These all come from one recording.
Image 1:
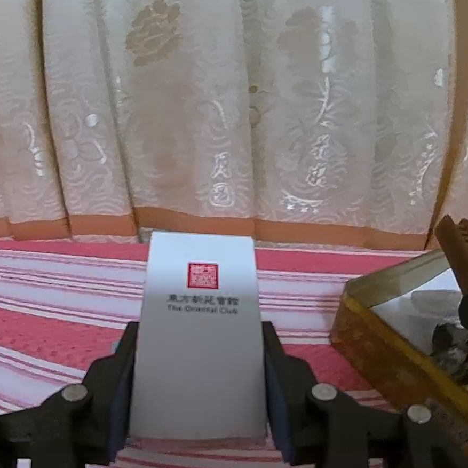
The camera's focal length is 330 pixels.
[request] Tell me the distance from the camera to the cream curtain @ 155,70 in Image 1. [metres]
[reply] 0.334 metres
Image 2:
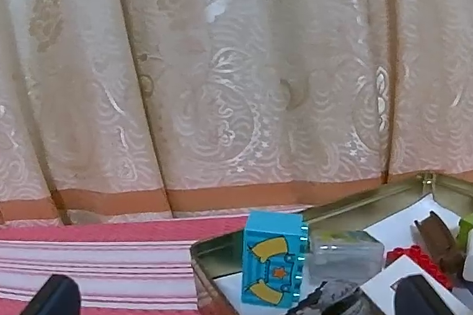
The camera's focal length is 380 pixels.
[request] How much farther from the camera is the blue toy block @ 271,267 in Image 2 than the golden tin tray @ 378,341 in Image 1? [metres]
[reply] 0.056 metres
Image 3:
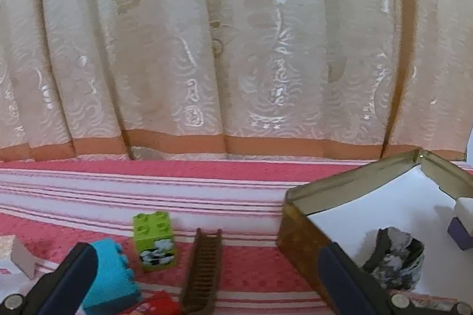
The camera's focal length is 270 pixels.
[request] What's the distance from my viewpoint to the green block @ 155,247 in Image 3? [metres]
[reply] 0.197 metres
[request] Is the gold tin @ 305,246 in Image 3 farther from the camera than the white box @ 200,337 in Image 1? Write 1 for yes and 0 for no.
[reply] 1
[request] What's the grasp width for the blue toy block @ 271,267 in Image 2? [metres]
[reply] 0.042 metres
